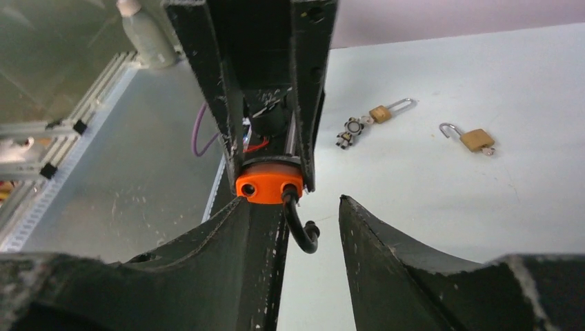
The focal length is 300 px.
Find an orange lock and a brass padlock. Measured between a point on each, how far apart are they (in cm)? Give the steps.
Orange lock: at (263, 181), depth ≈ 18.2 cm
Brass padlock: at (381, 113), depth ≈ 51.5 cm
Difference across the image ≈ 19.7 cm
Depth difference = 51.5 - 18.2 = 33.3 cm
Straight-line distance = √(difference across the image² + depth difference²) = √(19.7² + 33.3²) = 38.7 cm
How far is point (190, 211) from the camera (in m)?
0.486
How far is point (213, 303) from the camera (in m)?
0.080
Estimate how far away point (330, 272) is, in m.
0.388
